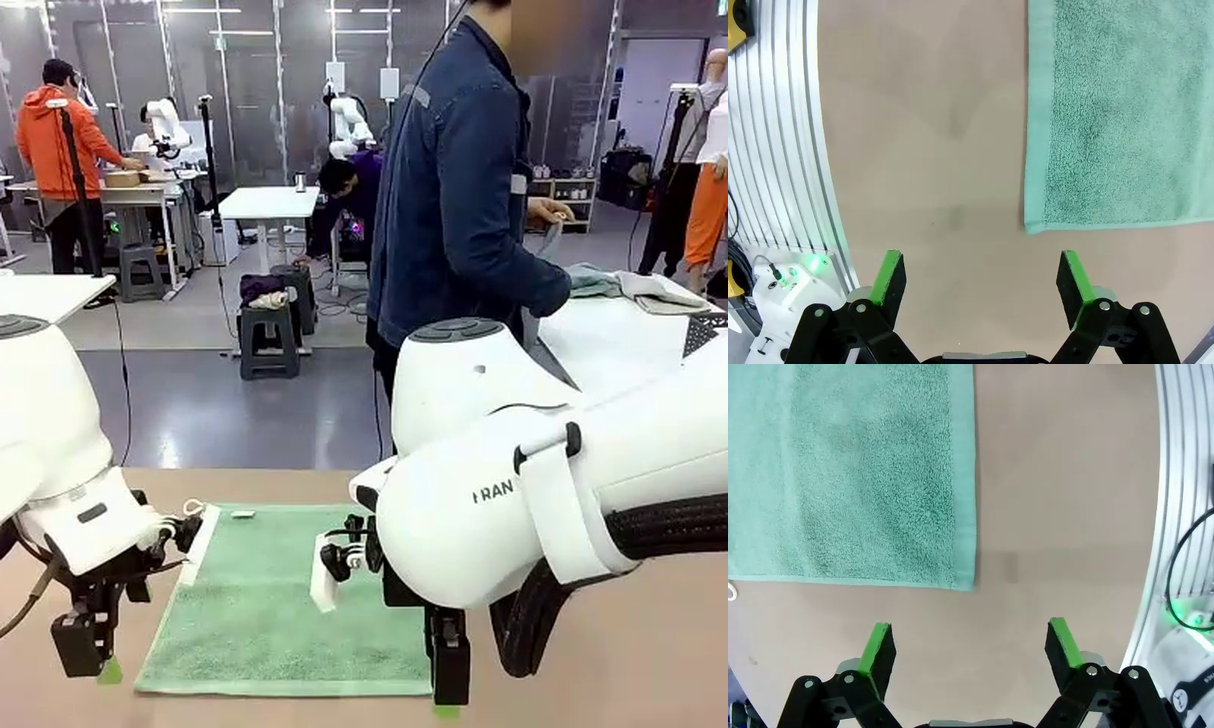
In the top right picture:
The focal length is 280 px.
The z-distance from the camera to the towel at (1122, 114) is eighteen centimetres.
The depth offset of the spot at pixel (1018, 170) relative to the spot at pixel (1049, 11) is five centimetres.
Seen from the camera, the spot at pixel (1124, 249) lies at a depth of twenty-four centimetres.
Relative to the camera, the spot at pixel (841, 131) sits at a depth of nineteen centimetres.
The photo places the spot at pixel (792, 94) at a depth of thirty-one centimetres.
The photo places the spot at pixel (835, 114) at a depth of nineteen centimetres.
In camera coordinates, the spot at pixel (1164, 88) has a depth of seventeen centimetres.
